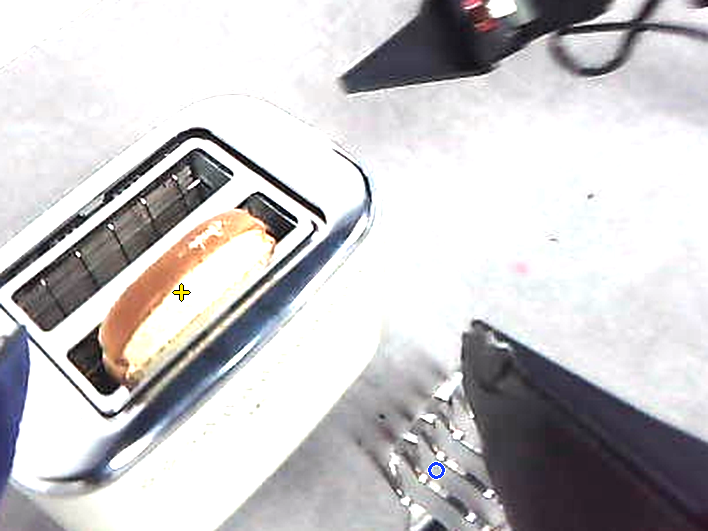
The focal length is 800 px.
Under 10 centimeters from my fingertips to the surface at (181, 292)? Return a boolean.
False
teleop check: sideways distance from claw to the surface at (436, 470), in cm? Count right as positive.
12.4
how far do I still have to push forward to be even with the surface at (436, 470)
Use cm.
31.4
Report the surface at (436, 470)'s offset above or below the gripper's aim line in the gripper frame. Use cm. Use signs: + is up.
-28.5
